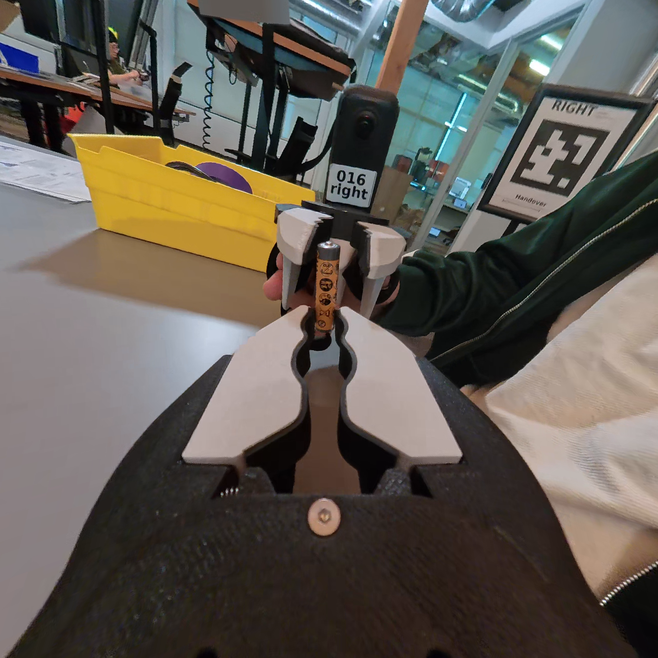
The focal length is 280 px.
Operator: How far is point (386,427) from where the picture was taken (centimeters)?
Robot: Looks like 7.1 cm.
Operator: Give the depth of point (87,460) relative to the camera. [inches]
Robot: The camera is 5.9 in from point (87,460).
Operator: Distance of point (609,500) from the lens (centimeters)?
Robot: 18.3 cm from the camera.
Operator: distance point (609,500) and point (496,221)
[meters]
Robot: They're about 3.123 m apart.
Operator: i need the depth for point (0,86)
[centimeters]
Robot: About 160.1 cm.
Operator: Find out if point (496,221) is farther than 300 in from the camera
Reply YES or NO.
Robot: NO
